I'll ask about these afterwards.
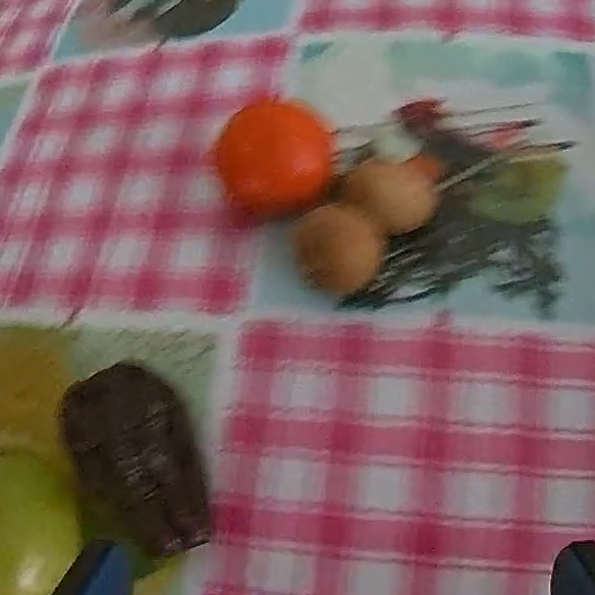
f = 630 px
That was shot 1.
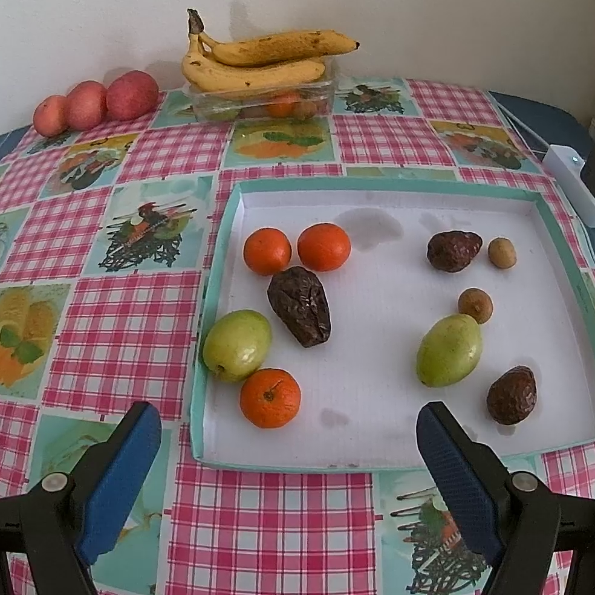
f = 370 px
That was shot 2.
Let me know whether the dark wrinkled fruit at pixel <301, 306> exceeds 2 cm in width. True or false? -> True.
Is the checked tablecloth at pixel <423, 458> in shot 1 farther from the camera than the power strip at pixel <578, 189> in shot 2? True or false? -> False.
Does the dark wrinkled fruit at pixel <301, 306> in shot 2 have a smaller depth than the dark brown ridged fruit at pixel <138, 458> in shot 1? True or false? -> False.
